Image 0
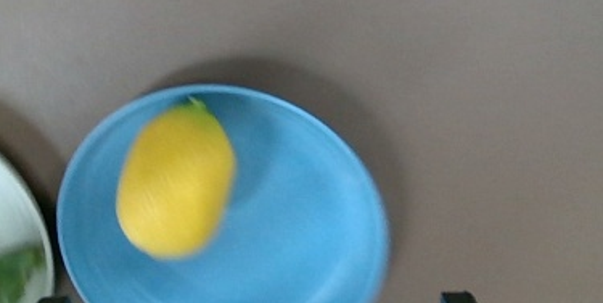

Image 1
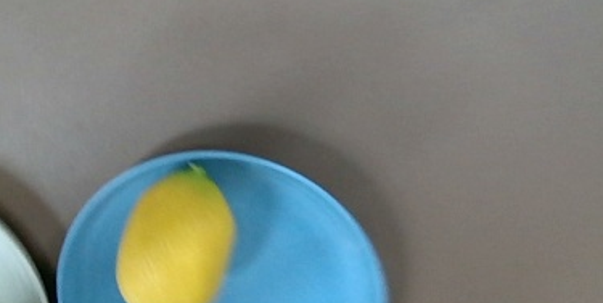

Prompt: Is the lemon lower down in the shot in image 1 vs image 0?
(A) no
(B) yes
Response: (B)

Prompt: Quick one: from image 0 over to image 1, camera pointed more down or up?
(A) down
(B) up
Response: (B)

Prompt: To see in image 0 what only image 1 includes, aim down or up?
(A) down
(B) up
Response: (B)

